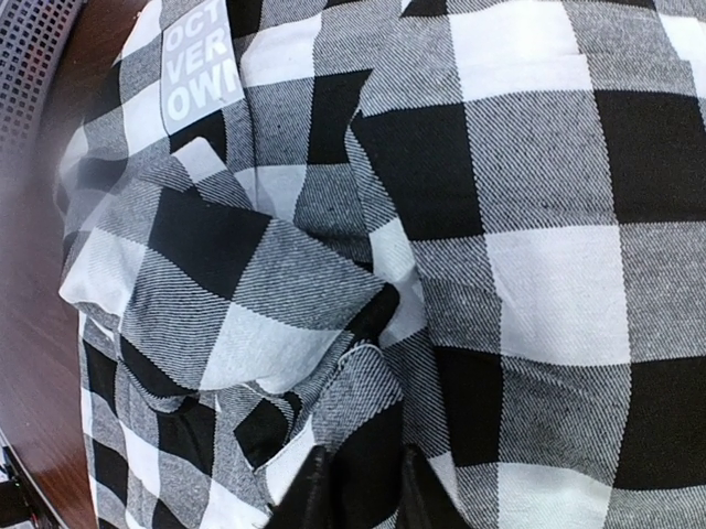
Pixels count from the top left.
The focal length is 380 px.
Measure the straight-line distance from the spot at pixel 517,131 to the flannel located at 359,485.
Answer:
I get 103 millimeters.
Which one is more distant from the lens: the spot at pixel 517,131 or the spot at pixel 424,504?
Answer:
The spot at pixel 517,131, by depth.
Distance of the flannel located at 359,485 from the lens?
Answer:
Maybe 83 millimeters.
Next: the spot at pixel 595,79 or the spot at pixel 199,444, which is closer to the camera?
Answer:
The spot at pixel 595,79 sits closer.
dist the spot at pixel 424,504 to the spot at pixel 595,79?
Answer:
It's about 118 millimeters.
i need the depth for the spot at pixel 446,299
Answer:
Maybe 105 millimeters.
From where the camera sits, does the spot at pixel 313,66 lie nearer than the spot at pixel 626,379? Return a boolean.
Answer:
False
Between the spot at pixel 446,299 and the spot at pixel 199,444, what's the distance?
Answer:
Roughly 145 millimeters in a straight line.
